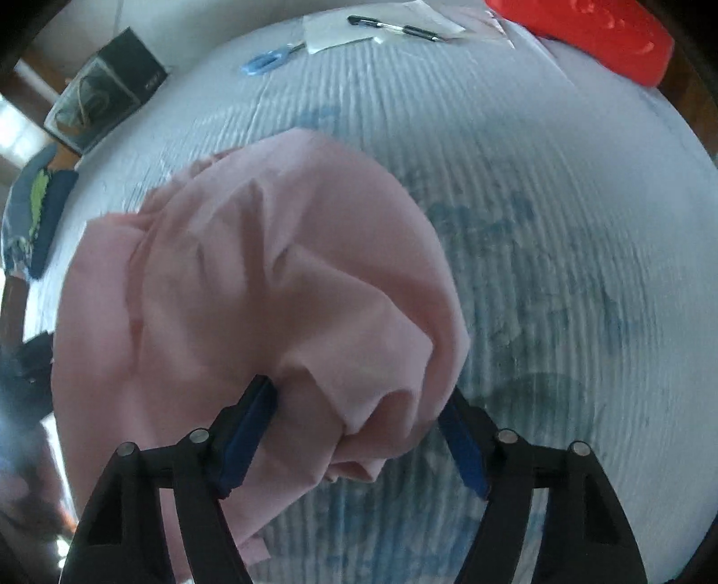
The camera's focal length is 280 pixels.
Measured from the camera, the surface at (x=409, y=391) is 79 mm away.
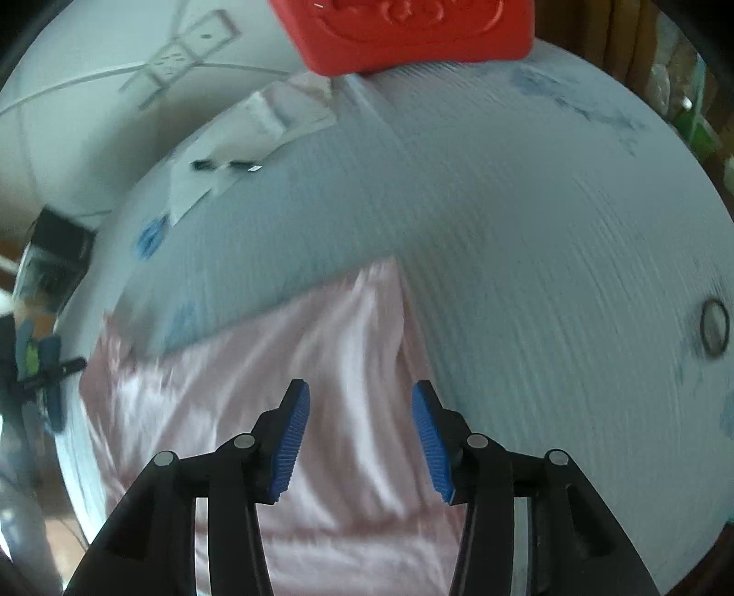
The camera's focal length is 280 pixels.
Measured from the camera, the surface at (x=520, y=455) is 69 mm away.
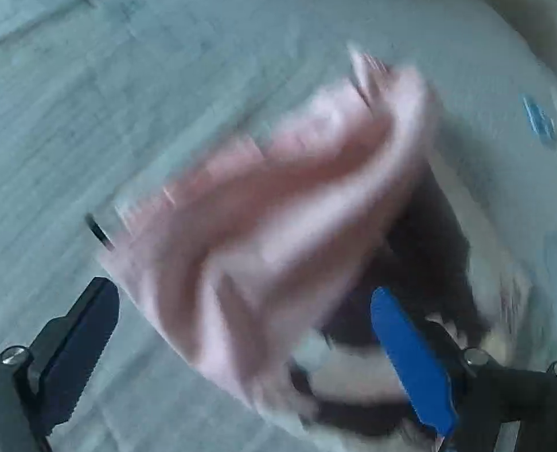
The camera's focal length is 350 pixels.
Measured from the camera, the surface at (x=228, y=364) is 153 mm away.
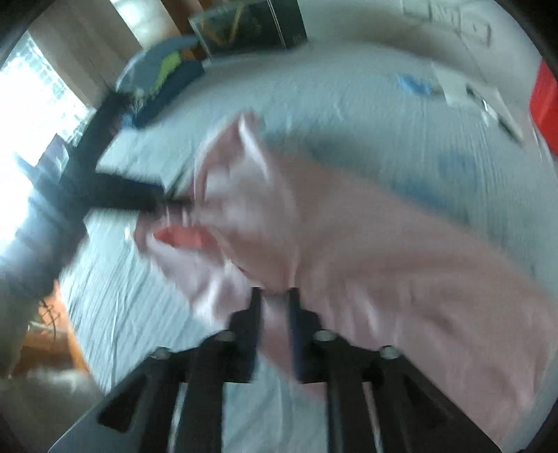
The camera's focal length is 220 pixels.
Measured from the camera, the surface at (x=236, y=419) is 133 mm away.
